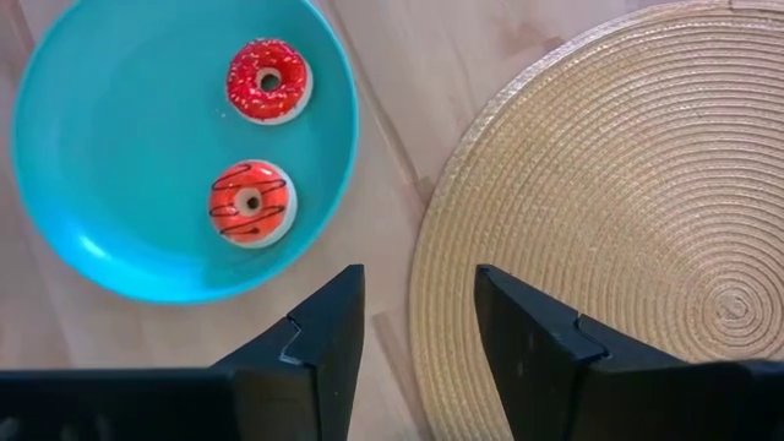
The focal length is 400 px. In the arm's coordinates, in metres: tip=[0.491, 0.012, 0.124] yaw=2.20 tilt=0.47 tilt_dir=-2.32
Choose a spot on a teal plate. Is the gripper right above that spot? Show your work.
Teal plate: at (74, 159)
Where the gripper would land: (430, 272)
Error right in the image ≈ -0.215 m
Error up in the image ≈ 0.067 m
Image right, in the arm's axes = (cos(yaw), sin(yaw)) = (cos(2.20), sin(2.20)) = (-0.589, 0.808)
Image up, in the arm's axes = (-sin(yaw), cos(yaw)) = (-0.808, -0.589)
Move = error right × image right + error up × image up = -0.215 × (-0.589, 0.808) + 0.067 × (-0.808, -0.589) = (0.072, -0.213) m
Goal = tip + move = (0.491, 0.012) + (0.072, -0.213) = (0.563, -0.201) m
Length of the move = √(0.072² + (-0.213)²) = 0.225 m
Lined up (within 0.02 m)? 0.225 ≥ 0.02, so no
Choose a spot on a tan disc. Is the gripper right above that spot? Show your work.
Tan disc: at (637, 195)
Where the gripper would land: (430, 272)
Error right in the image ≈ 0.123 m
Error up in the image ≈ 0.044 m
Image right, in the arm's axes = (cos(yaw), sin(yaw)) = (cos(2.20), sin(2.20)) = (-0.589, 0.808)
Image up, in the arm's axes = (-sin(yaw), cos(yaw)) = (-0.808, -0.589)
Move = error right × image right + error up × image up = 0.123 × (-0.589, 0.808) + 0.044 × (-0.808, -0.589) = (-0.108, 0.073) m
Goal = tip + move = (0.491, 0.012) + (-0.108, 0.073) = (0.383, 0.085) m
Length of the move = √((-0.108)² + 0.073²) = 0.130 m
Lined up (within 0.02 m)? 0.130 ≥ 0.02, so no
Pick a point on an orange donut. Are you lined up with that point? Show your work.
Orange donut: at (252, 201)
Where the gripper would land: (430, 272)
Error right in the image ≈ -0.102 m
Error up in the image ≈ 0.041 m
Image right, in the arm's axes = (cos(yaw), sin(yaw)) = (cos(2.20), sin(2.20)) = (-0.589, 0.808)
Image up, in the arm's axes = (-sin(yaw), cos(yaw)) = (-0.808, -0.589)
Move = error right × image right + error up × image up = -0.102 × (-0.589, 0.808) + 0.041 × (-0.808, -0.589) = (0.027, -0.107) m
Goal = tip + move = (0.491, 0.012) + (0.027, -0.107) = (0.518, -0.095) m
Length of the move = √(0.027² + (-0.107)²) = 0.110 m
Lined up (within 0.02 m)? 0.110 ≥ 0.02, so no
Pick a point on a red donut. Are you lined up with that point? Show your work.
Red donut: at (268, 81)
Where the gripper would land: (430, 272)
Error right in the image ≈ -0.095 m
Error up in the image ≈ 0.112 m
Image right, in the arm's axes = (cos(yaw), sin(yaw)) = (cos(2.20), sin(2.20)) = (-0.589, 0.808)
Image up, in the arm's axes = (-sin(yaw), cos(yaw)) = (-0.808, -0.589)
Move = error right × image right + error up × image up = -0.095 × (-0.589, 0.808) + 0.112 × (-0.808, -0.589) = (-0.035, -0.143) m
Goal = tip + move = (0.491, 0.012) + (-0.035, -0.143) = (0.456, -0.131) m
Length of the move = √((-0.035)² + (-0.143)²) = 0.147 m
Lined up (within 0.02 m)? 0.147 ≥ 0.02, so no
